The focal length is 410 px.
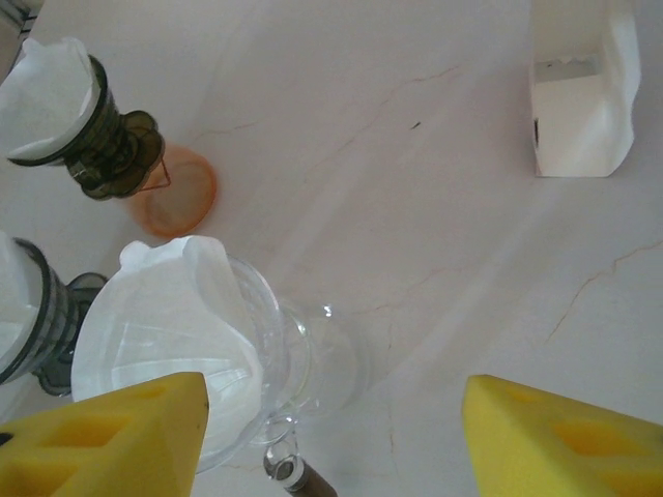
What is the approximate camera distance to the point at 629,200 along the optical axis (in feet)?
1.09

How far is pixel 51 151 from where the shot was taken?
0.30 metres

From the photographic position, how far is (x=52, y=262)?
49.2 cm

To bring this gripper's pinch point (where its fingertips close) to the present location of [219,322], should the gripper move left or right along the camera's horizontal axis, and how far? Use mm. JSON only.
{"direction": "left", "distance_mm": 51}

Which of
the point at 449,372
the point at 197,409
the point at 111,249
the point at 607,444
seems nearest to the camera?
the point at 607,444

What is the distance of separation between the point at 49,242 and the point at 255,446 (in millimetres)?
370

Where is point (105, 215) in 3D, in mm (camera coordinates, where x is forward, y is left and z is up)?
(492, 273, 40)

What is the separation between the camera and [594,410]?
2.85 inches

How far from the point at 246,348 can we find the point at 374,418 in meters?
0.20

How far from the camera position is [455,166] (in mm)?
386

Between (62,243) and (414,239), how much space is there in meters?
0.42

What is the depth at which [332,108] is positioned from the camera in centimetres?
44.9

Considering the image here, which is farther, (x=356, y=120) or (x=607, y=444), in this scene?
(x=356, y=120)

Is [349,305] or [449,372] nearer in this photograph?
[449,372]

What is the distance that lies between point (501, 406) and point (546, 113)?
1.242ft

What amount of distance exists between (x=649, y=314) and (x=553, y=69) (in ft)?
0.78

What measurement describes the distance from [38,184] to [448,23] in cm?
55.7

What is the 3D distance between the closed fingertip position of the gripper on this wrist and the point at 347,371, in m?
0.27

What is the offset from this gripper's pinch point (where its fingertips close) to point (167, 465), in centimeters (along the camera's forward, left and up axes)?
(-2.0, 3.1, -0.6)

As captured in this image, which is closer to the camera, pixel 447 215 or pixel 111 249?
pixel 447 215

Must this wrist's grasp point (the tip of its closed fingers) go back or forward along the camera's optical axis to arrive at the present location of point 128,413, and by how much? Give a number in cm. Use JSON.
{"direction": "back", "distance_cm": 2.3}

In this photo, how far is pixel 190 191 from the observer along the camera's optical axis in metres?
0.46

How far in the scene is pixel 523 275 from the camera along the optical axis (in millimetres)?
337

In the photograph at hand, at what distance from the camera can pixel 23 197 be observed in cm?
54.6

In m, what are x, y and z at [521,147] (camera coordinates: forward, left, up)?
(0.374, -0.177, 0.093)

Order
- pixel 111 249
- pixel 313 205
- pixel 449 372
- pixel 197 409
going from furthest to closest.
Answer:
pixel 111 249
pixel 313 205
pixel 449 372
pixel 197 409

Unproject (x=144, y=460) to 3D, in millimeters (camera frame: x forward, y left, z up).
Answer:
(66, 30, -34)
